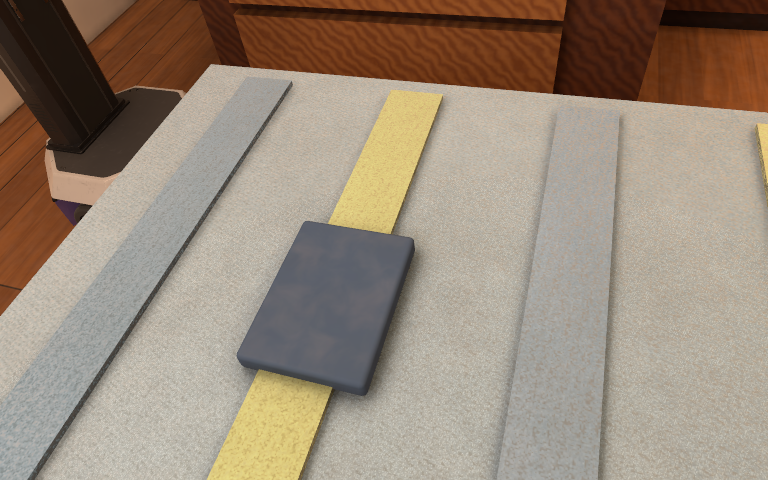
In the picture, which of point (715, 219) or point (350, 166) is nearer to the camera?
point (715, 219)

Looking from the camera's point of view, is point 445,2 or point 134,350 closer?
point 134,350

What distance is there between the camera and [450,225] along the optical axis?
0.921m

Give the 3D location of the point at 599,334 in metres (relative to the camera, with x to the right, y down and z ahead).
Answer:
(0.291, 0.128, 0.753)

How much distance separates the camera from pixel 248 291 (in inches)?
34.51

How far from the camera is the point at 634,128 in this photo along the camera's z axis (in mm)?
1026

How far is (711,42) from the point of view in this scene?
204.5 centimetres

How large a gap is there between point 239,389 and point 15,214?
149.6 cm

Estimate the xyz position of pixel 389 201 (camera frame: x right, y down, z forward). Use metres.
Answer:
(0.009, -0.066, 0.954)

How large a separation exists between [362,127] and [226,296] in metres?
0.441

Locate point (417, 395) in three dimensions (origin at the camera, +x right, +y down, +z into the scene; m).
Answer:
(0.044, 0.206, 0.737)

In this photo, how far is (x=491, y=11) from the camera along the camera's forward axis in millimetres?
1582

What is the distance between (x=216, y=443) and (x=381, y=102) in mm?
731

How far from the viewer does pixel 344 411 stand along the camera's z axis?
0.733 metres

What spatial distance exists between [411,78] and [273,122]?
2.652 feet

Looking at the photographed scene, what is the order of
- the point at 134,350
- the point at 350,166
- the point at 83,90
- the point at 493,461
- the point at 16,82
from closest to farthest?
the point at 493,461 → the point at 134,350 → the point at 350,166 → the point at 16,82 → the point at 83,90

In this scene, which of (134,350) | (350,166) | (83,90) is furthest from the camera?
(83,90)

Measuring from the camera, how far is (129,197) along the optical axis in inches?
41.24

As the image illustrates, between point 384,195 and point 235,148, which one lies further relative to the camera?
point 235,148

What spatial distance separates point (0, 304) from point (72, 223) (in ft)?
0.967

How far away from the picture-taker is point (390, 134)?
1.068 metres

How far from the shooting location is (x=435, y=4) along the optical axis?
1.615 metres

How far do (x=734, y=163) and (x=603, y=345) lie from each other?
1.484 ft
